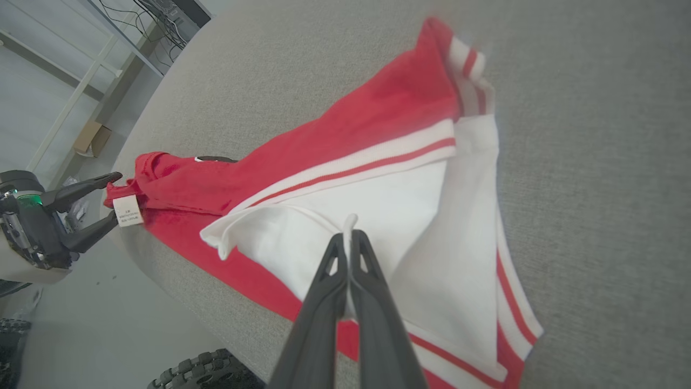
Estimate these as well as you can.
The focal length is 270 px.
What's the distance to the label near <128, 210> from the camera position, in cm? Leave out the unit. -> 27.9
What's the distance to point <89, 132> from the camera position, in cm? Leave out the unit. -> 159.7
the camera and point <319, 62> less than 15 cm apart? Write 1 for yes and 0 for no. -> 0
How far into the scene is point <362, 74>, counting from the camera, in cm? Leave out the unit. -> 20.4
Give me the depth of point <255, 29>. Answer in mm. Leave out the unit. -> 344
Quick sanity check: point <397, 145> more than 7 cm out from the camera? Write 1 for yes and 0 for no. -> 1
